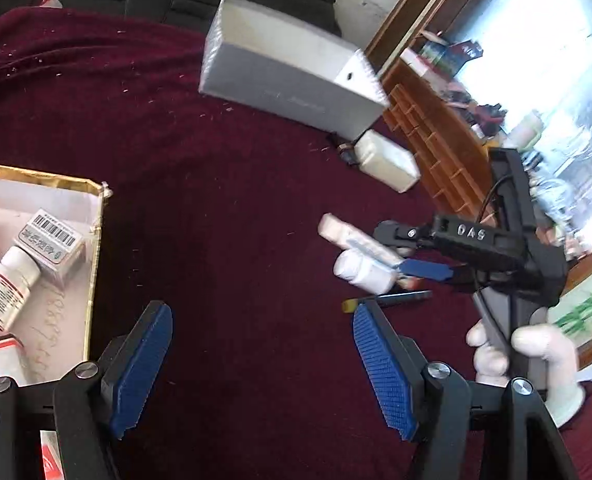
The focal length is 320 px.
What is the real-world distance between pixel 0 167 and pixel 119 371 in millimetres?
219

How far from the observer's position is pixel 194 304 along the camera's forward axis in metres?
0.24

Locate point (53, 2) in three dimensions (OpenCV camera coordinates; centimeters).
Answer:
(-81.7, -83.3, 62.3)

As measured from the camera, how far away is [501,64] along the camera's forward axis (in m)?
0.99

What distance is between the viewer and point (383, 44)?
142.3cm

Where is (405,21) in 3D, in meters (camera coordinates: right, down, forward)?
(0.613, -1.119, 1.309)

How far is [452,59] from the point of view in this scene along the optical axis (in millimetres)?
1060

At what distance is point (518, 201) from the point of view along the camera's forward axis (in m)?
0.20

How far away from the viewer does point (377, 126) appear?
67.0cm

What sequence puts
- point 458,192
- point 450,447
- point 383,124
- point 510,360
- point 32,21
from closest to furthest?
point 450,447, point 510,360, point 32,21, point 383,124, point 458,192

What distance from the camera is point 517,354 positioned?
180mm

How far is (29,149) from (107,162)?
0.290 feet

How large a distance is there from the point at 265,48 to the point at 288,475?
2.010 feet

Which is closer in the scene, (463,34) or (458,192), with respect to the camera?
(458,192)

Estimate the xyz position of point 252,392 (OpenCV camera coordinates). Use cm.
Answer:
(-3.1, 11.7, 22.2)

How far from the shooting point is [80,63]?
1.031ft

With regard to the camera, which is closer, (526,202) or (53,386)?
(53,386)

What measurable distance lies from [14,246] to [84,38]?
41.0 cm

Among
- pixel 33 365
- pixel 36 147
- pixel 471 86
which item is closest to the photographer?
pixel 33 365

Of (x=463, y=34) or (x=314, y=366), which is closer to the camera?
(x=314, y=366)

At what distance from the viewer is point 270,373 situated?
23.9 centimetres

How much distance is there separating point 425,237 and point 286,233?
158mm

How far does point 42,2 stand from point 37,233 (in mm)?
1133
